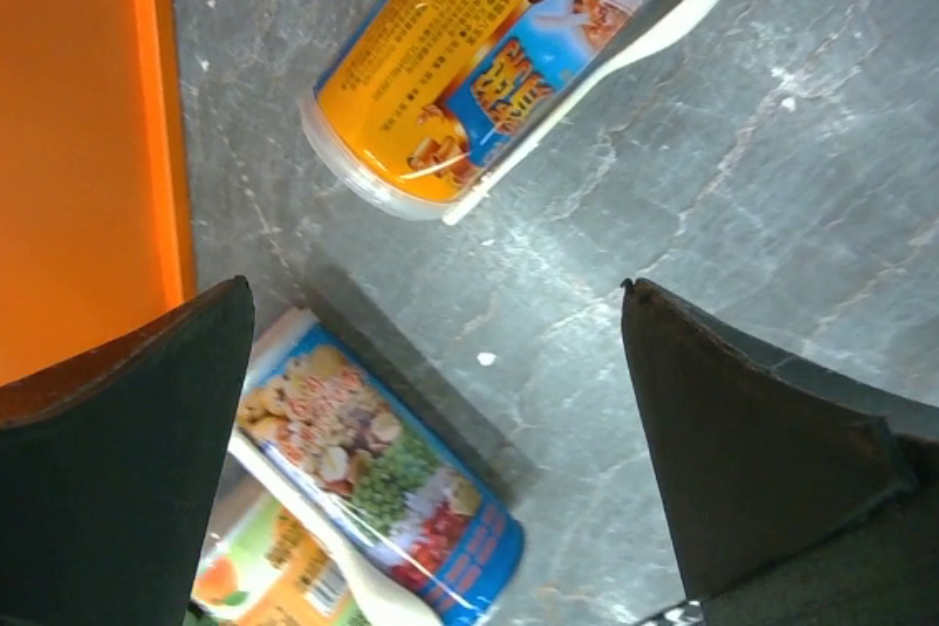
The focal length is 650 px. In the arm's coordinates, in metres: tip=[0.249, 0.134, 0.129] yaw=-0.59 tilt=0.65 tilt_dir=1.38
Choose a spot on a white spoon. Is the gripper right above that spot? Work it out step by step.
White spoon: at (390, 601)
Spot straight below the gripper: (522, 189)
Error right in the image ≈ -0.032 m
Error up in the image ≈ -0.146 m
Image right, in the arm's axes = (cos(yaw), sin(yaw)) = (cos(-0.59), sin(-0.59)) = (0.831, -0.556)
Image up, in the arm's axes = (-sin(yaw), cos(yaw)) = (0.556, 0.831)
Move = error right × image right + error up × image up = -0.032 × (0.831, -0.556) + (-0.146) × (0.556, 0.831) = (-0.108, -0.104) m
Target = tip + move = (0.249, 0.134) + (-0.108, -0.104) = (0.141, 0.030) m
Distance to move = √((-0.108)² + (-0.104)²) = 0.150 m
Lined up (within 0.02 m)? 0.150 ≥ 0.02, so no
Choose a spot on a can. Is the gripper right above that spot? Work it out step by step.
Can: at (350, 444)
Spot straight below the gripper: (522, 189)
Error right in the image ≈ -0.058 m
Error up in the image ≈ -0.099 m
Image right, in the arm's axes = (cos(yaw), sin(yaw)) = (cos(-0.59), sin(-0.59)) = (0.831, -0.556)
Image up, in the arm's axes = (-sin(yaw), cos(yaw)) = (0.556, 0.831)
Move = error right × image right + error up × image up = -0.058 × (0.831, -0.556) + (-0.099) × (0.556, 0.831) = (-0.103, -0.050) m
Target = tip + move = (0.249, 0.134) + (-0.103, -0.050) = (0.146, 0.084) m
Distance to move = √((-0.103)² + (-0.050)²) = 0.114 m
Lined up (within 0.02 m)? 0.114 ≥ 0.02, so no
